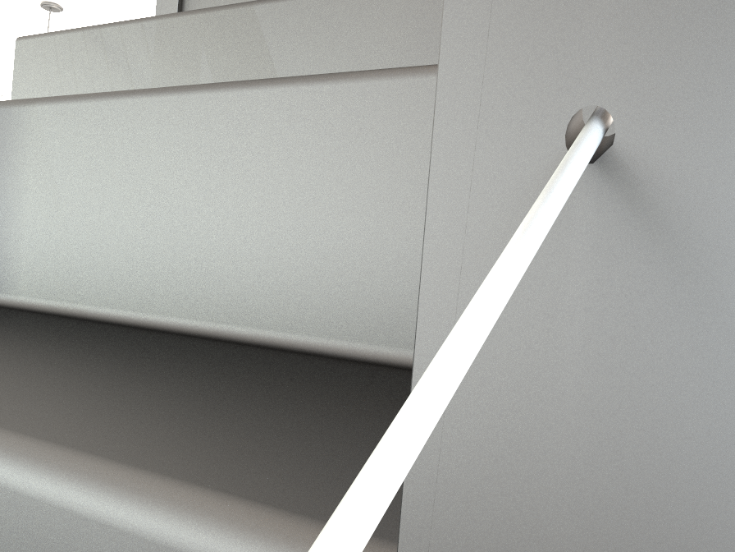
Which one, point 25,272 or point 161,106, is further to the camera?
point 25,272

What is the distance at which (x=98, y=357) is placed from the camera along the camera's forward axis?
33 centimetres

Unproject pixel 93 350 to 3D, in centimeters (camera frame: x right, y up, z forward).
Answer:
(-13, -4, 35)

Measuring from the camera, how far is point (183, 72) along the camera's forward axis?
821 mm

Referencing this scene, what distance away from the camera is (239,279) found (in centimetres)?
45

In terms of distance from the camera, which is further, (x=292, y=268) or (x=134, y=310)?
(x=134, y=310)

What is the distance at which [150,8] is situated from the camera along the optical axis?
2882 millimetres

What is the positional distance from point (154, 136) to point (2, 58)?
3.92 m

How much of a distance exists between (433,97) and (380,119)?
0.11 ft

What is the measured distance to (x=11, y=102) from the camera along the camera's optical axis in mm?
580

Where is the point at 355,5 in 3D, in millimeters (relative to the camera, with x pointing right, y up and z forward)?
(-12, 263, 711)

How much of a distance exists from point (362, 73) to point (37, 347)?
0.75 feet

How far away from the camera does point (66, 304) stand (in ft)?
1.75

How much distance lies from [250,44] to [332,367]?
0.51 metres

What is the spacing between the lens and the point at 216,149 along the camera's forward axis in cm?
47

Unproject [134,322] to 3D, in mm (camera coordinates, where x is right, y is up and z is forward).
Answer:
(-159, -32, 494)

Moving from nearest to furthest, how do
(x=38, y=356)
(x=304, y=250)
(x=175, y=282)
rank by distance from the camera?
1. (x=38, y=356)
2. (x=304, y=250)
3. (x=175, y=282)

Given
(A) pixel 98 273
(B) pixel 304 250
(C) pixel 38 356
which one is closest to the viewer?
(C) pixel 38 356

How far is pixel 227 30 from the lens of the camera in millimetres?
791

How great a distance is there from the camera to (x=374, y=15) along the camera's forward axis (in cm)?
70

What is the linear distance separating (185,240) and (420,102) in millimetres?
184

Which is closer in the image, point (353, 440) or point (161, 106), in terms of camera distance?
point (353, 440)
